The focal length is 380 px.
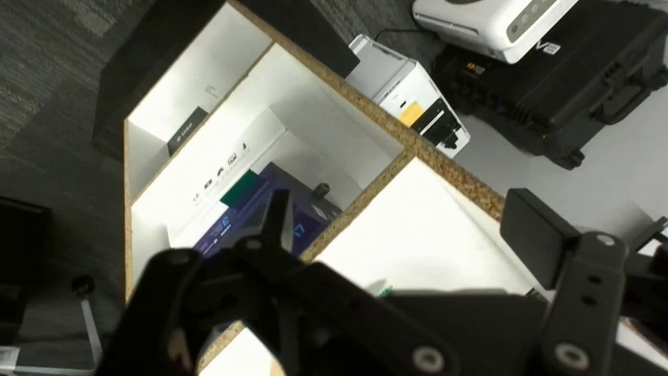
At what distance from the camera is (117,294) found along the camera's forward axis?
1.395 metres

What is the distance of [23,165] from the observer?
1037 mm

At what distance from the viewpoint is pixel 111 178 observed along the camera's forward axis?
3.778 feet

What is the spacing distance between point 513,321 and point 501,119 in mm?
1138

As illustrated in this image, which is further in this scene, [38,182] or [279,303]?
[38,182]

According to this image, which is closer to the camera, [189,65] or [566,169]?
[189,65]

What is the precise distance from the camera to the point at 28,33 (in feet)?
2.918

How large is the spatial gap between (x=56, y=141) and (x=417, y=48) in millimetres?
1136

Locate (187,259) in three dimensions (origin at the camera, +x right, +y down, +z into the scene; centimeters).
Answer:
(-3.9, 1.9, 10.2)

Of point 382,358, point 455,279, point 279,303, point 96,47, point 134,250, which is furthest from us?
point 96,47

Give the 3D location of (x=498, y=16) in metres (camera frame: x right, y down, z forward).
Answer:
(0.406, -0.427, 0.950)

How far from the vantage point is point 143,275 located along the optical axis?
9.8cm

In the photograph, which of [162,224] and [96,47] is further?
[96,47]

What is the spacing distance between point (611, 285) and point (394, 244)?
0.204 meters

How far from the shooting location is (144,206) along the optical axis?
49.3 centimetres

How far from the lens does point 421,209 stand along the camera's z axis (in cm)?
28.2

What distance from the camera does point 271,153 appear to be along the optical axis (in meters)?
0.494

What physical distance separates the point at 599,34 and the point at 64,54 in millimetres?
1341

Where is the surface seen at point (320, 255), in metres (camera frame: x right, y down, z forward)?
(-0.010, 0.047, 0.272)

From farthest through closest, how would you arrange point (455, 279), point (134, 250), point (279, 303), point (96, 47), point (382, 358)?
point (96, 47) > point (134, 250) > point (455, 279) > point (279, 303) > point (382, 358)

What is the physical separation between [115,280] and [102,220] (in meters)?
0.265

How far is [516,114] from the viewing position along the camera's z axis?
1.039 metres

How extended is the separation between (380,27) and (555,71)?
536mm
